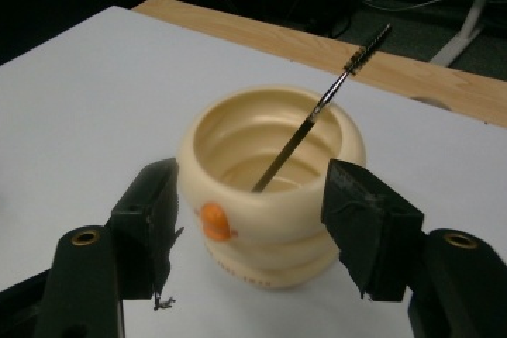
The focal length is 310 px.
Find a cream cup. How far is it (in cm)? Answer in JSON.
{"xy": [271, 204], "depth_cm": 13.9}
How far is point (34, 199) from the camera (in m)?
0.296
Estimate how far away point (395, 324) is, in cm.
18.3
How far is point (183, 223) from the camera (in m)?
0.252
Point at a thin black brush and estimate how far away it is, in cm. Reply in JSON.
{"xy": [316, 106], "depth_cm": 17.6}
